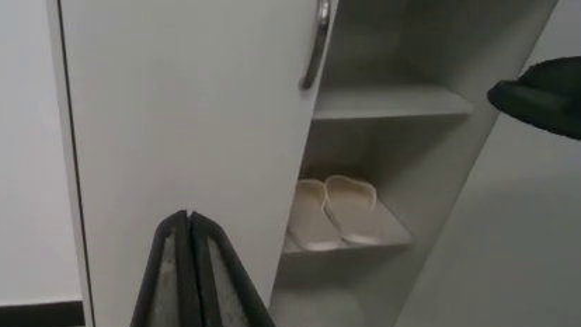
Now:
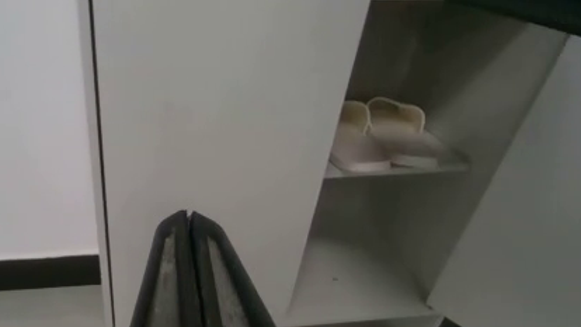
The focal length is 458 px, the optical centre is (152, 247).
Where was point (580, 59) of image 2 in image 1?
[489, 173]
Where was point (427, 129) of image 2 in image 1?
[379, 200]
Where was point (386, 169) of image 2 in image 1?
[340, 246]
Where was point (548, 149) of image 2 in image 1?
[470, 240]
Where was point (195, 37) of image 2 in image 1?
[161, 168]
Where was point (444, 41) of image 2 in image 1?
[393, 126]
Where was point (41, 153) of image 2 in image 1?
[35, 217]
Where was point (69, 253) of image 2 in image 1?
[56, 299]
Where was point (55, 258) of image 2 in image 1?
[49, 305]
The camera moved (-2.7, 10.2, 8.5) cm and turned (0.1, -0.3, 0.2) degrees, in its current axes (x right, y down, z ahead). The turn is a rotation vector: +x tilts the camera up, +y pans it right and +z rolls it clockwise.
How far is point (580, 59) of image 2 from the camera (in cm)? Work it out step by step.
In image 1: (489, 173)
Lens distortion: too large to triangulate
Depth by eye ~ 46.6 cm
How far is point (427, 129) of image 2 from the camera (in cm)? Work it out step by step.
In image 1: (379, 200)
Lens distortion: small
Corrected for the turn = (379, 200) rotated by (-0.1, 0.3, -0.2) degrees = (382, 200)
Shift in y = 200 - 129 = 71 px
Pixels from centre = 200 - 247 = -47 px
Depth = (focal length * move down - pixels from centre * move ahead) / shift = (458 * 10.2 - (-47) * 8.5) / 71 = (4671.6 - (-399.5)) / 71 = 5071.1 / 71 = 71.4 cm
